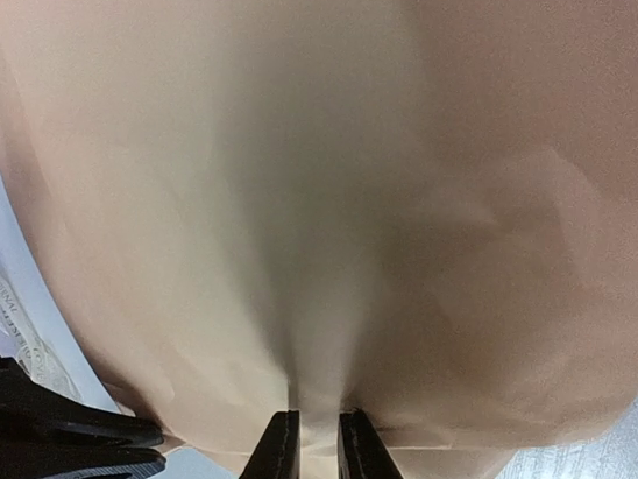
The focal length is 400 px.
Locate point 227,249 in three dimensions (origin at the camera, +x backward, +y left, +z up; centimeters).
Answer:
(-10.7, 2.5, -0.3)

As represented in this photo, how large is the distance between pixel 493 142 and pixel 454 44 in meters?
0.018

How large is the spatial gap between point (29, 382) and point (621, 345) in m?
0.209

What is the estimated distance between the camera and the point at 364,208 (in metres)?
0.082

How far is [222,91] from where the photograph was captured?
8.8cm

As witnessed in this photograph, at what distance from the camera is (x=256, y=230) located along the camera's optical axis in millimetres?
99

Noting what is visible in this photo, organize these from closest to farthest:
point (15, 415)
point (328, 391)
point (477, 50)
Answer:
point (477, 50), point (328, 391), point (15, 415)

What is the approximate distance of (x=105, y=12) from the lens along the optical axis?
0.313ft

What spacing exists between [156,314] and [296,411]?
2.87 inches

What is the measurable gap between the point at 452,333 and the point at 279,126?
58mm

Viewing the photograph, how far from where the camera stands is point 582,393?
0.068 metres

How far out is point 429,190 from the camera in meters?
0.074

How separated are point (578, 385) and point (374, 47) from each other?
0.261 feet

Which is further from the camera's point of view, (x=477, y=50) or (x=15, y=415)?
(x=15, y=415)

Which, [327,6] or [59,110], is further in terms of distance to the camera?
[59,110]

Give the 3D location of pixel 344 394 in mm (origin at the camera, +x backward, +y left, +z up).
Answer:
(-101, -7, -41)

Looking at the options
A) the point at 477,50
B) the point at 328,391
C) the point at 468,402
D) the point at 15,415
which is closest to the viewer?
the point at 477,50

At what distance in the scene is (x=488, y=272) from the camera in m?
0.074

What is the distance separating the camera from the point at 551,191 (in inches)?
2.46

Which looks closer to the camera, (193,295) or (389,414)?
(389,414)

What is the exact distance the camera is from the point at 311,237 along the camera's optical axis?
91 mm

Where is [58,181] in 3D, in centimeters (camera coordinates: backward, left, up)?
(-13.9, 10.6, 2.3)
